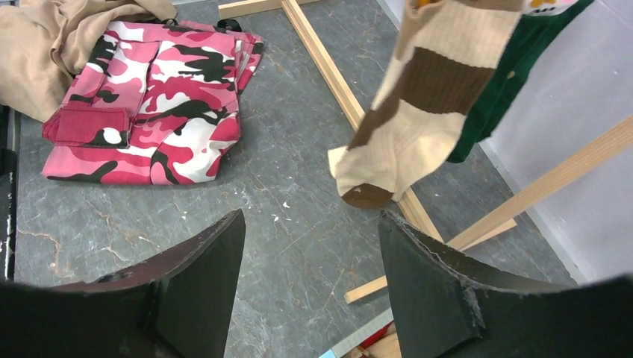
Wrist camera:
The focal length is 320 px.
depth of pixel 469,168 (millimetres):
530
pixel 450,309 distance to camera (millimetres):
71
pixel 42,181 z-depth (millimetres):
460
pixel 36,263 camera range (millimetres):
408
